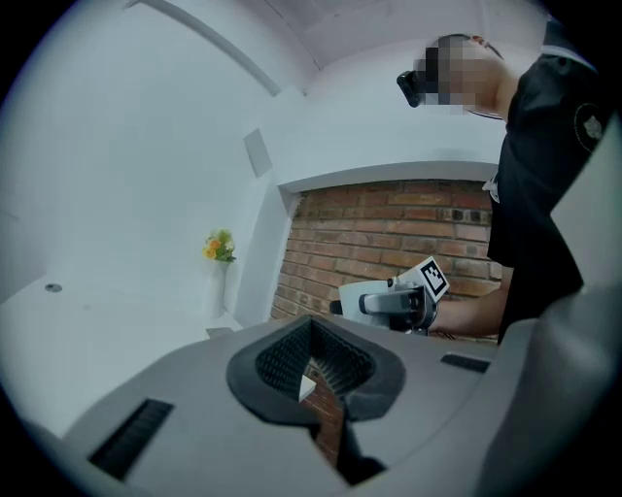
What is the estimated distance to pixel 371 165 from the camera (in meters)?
0.428

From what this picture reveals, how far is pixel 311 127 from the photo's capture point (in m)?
0.524

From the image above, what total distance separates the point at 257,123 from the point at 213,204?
18.15 inches

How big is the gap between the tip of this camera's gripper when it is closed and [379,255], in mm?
442

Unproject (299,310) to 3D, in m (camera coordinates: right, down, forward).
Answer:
(-0.046, 0.271, 0.604)

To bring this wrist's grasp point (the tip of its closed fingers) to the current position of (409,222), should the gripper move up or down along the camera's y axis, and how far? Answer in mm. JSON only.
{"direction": "up", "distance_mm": 140}

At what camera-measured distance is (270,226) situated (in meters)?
0.676

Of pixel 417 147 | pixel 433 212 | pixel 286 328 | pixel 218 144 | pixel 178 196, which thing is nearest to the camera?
pixel 286 328

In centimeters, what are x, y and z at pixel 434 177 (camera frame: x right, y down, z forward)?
(41.8, -23.8, 37.7)

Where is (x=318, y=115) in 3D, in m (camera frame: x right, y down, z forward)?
(0.034, -0.580, 0.515)

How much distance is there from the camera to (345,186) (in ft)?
2.056

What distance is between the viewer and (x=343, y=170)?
486 millimetres

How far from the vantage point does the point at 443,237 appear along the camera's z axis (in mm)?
377

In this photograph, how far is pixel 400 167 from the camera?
39.5 centimetres

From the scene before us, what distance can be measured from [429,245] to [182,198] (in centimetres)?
93.2

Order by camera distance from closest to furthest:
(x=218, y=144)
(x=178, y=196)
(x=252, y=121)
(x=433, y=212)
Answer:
(x=433, y=212)
(x=178, y=196)
(x=218, y=144)
(x=252, y=121)

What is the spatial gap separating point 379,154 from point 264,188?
50.1 centimetres

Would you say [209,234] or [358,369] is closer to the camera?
[358,369]

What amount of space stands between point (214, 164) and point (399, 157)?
2.455ft

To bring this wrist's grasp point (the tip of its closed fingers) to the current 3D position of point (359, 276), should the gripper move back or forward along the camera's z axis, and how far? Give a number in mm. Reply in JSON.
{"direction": "forward", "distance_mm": 397}

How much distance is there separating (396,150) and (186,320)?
0.939 metres

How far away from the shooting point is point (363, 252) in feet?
1.698

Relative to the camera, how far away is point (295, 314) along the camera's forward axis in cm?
61.1

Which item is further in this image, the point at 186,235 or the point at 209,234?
the point at 209,234

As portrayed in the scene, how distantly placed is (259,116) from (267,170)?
0.318 m

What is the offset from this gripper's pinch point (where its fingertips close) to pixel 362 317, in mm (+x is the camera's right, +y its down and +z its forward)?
(60, 38, 63)

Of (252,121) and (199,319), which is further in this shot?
(252,121)
